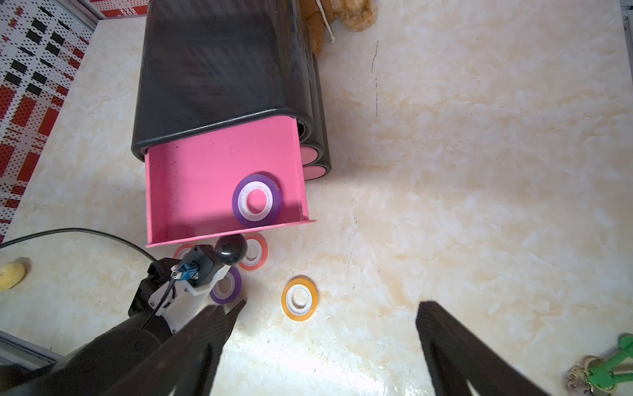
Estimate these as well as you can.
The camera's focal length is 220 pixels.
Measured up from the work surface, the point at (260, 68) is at 18 cm.
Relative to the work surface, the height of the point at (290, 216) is 12 cm.
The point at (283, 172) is 13 cm above the work surface.
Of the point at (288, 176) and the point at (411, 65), the point at (411, 65) is lower.
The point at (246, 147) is 13 cm above the work surface.
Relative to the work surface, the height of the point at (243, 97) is 19 cm.
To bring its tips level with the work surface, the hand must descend 24 cm.
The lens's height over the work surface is 35 cm.
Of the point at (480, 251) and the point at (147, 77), the point at (480, 251) is lower.
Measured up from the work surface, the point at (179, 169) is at 14 cm.
